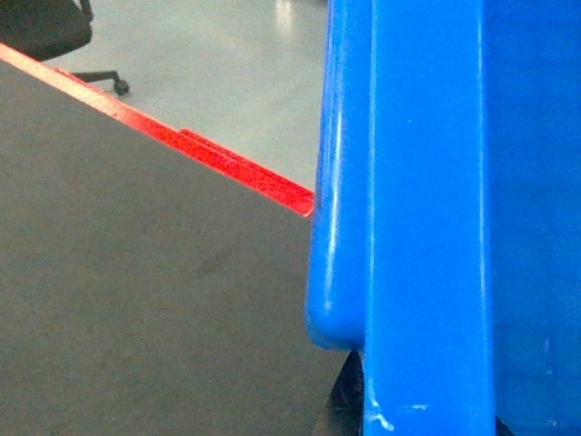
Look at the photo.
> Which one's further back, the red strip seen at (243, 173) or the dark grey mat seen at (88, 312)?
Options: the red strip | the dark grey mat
the red strip
